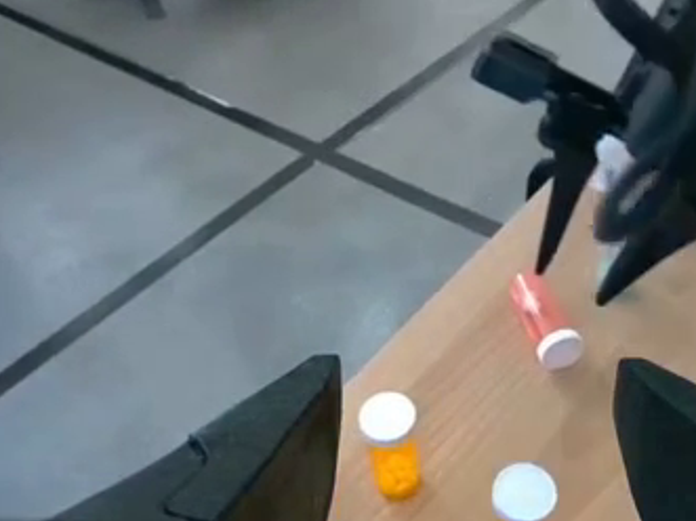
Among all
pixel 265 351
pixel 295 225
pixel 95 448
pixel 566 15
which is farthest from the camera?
pixel 566 15

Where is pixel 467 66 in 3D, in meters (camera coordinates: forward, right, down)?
(2.603, 0.467, -0.750)

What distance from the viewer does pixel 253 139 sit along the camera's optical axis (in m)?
2.426

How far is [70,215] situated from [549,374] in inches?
83.51

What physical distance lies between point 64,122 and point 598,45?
6.786 ft

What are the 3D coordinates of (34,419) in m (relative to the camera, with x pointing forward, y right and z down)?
(1.694, -0.733, 0.376)

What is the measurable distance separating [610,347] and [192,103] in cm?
246.9

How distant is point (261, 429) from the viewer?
0.078 metres

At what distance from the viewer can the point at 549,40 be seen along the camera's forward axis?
2669mm

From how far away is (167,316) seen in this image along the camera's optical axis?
6.141 feet

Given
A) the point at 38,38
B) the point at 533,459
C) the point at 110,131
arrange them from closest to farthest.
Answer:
the point at 533,459 < the point at 110,131 < the point at 38,38

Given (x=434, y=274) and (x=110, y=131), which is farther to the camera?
(x=110, y=131)

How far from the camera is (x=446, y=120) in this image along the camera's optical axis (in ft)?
7.694

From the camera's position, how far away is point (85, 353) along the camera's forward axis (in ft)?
5.961

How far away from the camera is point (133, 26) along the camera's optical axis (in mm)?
3206

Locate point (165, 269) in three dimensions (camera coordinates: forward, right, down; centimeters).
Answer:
(199.8, -50.8, 2.8)

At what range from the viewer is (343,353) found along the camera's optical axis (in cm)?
168.6

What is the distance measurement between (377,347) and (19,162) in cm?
157.3

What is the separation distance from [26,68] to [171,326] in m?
1.788

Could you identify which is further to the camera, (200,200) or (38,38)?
(38,38)

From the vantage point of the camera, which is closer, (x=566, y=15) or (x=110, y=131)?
(x=110, y=131)

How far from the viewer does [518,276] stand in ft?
1.432

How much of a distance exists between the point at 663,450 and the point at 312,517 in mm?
47
